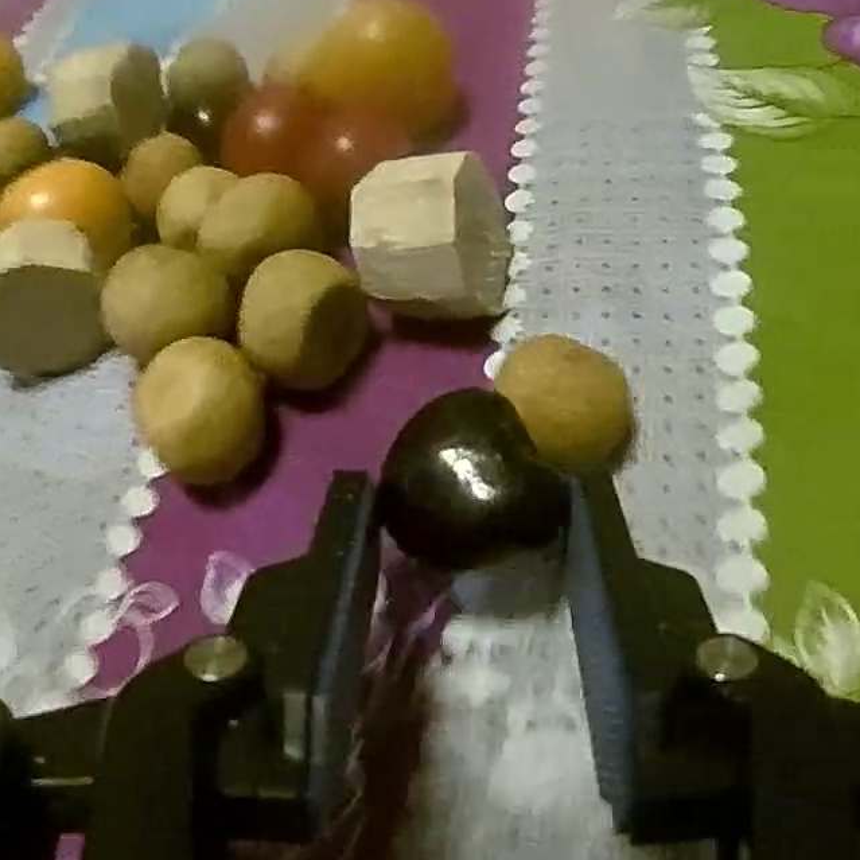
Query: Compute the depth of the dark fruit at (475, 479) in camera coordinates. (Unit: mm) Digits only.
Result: 116
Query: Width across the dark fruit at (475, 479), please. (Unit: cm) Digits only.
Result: 2.5
